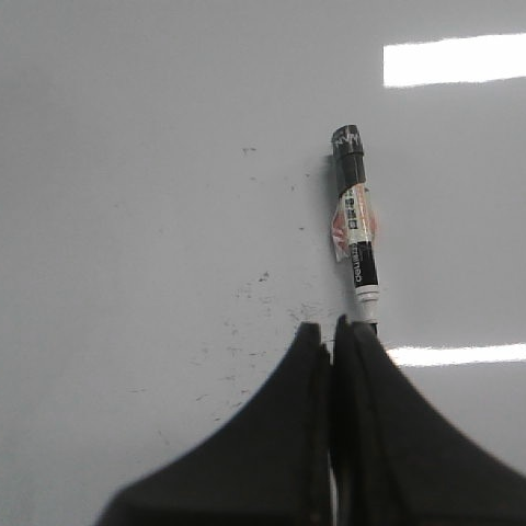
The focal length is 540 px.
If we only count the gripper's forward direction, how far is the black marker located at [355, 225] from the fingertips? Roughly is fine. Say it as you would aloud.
Twenty-two centimetres

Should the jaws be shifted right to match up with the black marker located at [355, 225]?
Yes

